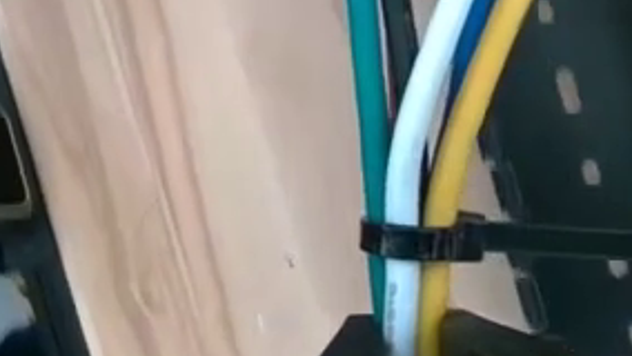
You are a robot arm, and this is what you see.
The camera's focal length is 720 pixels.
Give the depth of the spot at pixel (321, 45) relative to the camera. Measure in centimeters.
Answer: The camera is separated from the spot at pixel (321, 45) by 25.2 centimeters.
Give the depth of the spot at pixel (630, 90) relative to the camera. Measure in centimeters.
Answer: The camera is separated from the spot at pixel (630, 90) by 21.3 centimeters.
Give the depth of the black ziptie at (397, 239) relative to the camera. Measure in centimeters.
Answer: The camera is separated from the black ziptie at (397, 239) by 9.1 centimeters.
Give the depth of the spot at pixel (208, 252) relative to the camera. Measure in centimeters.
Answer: The camera is separated from the spot at pixel (208, 252) by 27.0 centimeters.
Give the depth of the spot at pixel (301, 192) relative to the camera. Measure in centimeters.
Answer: The camera is separated from the spot at pixel (301, 192) by 25.6 centimeters.
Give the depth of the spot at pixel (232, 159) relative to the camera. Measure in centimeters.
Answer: The camera is separated from the spot at pixel (232, 159) by 26.6 centimeters.
